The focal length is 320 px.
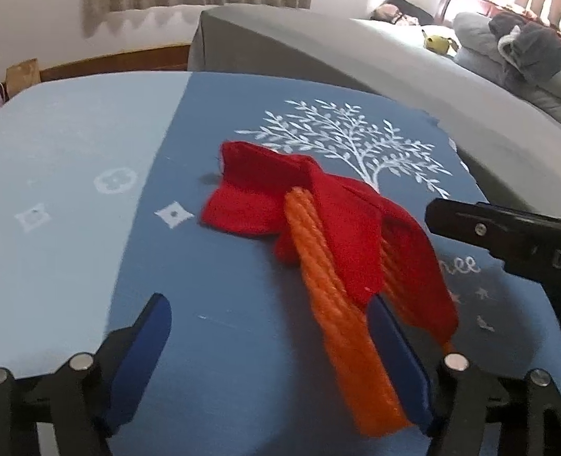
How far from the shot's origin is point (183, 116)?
28.8 cm

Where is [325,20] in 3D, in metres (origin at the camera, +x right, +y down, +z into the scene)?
(0.224, -0.992, 1.294)

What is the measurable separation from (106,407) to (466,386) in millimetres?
87

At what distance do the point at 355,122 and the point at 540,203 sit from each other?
15.31 inches

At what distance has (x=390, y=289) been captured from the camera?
0.476ft

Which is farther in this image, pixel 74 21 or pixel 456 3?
pixel 456 3

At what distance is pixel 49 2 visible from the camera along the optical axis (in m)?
1.106

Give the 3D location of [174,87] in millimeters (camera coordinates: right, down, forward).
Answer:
(-123, -164, 334)

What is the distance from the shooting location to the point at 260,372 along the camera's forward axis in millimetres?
132

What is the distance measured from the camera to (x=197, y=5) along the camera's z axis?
159.0 centimetres

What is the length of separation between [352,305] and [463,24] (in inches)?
68.96

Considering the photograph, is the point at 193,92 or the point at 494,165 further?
the point at 494,165

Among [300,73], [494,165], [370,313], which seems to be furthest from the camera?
[300,73]

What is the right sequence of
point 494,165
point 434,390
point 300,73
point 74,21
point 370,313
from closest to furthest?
point 434,390
point 370,313
point 494,165
point 300,73
point 74,21

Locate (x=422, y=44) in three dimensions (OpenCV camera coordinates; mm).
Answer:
(816, -1032, 1471)

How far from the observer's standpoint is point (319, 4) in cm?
206.3

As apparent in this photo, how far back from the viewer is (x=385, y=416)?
0.323ft

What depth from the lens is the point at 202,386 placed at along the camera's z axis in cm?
12.3

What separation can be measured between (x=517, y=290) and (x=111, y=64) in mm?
2159

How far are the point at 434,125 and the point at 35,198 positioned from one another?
44.6cm

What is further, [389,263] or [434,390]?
[389,263]

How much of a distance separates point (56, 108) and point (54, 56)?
178.2 centimetres

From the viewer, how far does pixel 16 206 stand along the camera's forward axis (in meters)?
0.176
